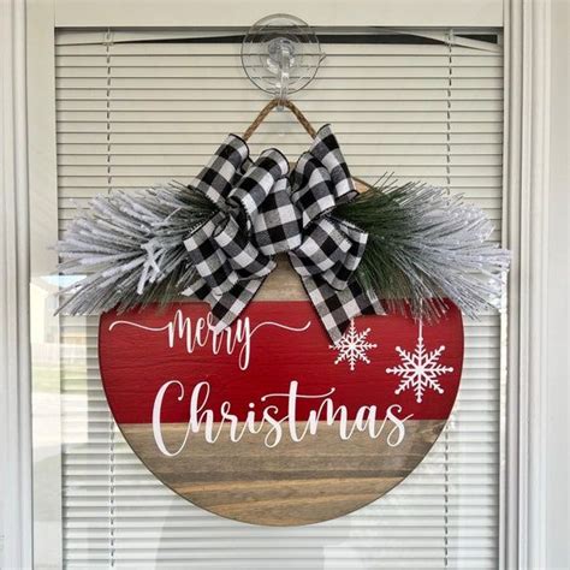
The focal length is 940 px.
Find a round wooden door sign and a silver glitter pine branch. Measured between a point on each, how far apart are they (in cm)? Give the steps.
Round wooden door sign: pixel (277, 405), depth ≈ 115.2 cm
Silver glitter pine branch: pixel (427, 249), depth ≈ 112.4 cm
Difference in the image plane ≈ 26.2 cm
Depth difference = 115.2 − 112.4 = 2.8 cm
Straight-line distance = √(difference in the image plane² + depth difference²) = √(26.2² + 2.8²) = 26.3 cm
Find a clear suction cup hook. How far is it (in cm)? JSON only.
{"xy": [280, 54], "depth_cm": 117.5}
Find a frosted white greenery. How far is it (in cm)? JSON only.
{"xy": [392, 257], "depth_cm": 112.5}
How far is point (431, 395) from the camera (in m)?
1.157
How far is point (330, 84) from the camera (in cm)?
120.2
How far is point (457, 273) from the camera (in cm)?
114.2
